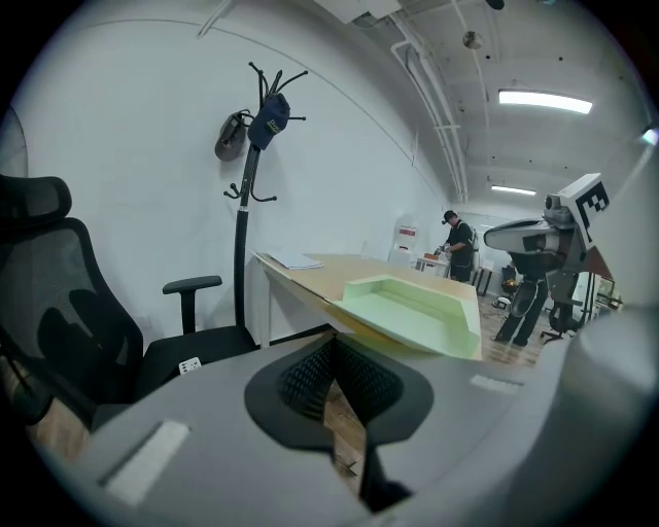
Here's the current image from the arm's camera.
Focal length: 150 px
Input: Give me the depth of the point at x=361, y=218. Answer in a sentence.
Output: The estimated depth of the point at x=361, y=218 from the camera is 136.4cm.
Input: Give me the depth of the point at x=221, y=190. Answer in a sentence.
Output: The estimated depth of the point at x=221, y=190 from the camera is 63.5cm.
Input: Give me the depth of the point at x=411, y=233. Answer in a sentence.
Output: The estimated depth of the point at x=411, y=233 from the camera is 171.0cm.
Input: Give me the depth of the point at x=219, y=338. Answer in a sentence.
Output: The estimated depth of the point at x=219, y=338 from the camera is 54.4cm.
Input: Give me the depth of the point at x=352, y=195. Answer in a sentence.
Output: The estimated depth of the point at x=352, y=195 from the camera is 122.1cm.
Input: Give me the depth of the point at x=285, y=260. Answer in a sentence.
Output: The estimated depth of the point at x=285, y=260 from the camera is 70.3cm.
